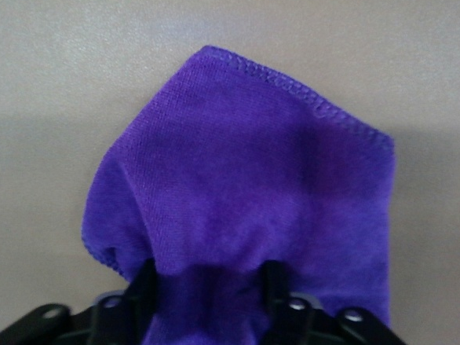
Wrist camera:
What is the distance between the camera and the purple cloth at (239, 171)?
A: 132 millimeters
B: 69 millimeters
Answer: A
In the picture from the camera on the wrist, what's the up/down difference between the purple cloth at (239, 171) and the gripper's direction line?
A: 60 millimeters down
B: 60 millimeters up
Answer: B
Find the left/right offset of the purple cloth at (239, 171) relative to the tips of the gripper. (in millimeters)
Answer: 13 millimeters to the right
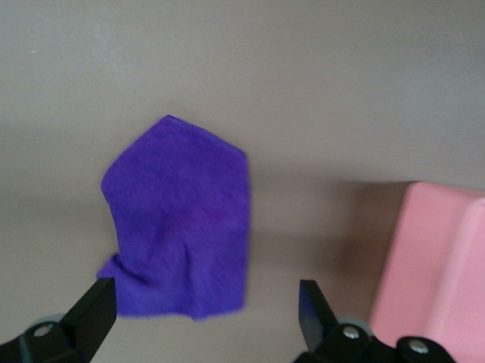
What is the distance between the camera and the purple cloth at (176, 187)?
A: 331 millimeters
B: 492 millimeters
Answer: A
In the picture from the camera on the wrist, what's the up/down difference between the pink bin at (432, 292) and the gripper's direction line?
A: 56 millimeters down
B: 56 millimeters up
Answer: A
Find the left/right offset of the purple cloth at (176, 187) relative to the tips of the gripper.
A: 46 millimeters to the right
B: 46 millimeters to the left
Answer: B
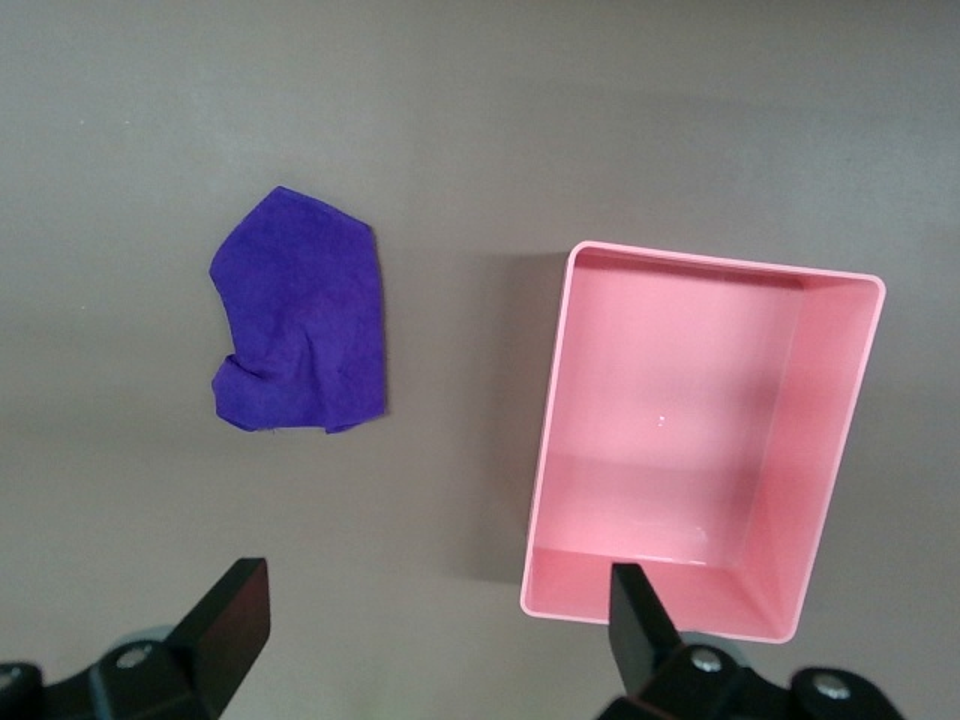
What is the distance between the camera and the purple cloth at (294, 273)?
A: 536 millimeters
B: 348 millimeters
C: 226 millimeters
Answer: A
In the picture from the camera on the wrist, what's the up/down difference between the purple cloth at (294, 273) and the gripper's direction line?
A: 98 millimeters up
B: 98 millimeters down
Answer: A
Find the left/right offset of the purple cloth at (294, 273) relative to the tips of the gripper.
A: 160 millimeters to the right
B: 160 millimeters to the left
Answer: B
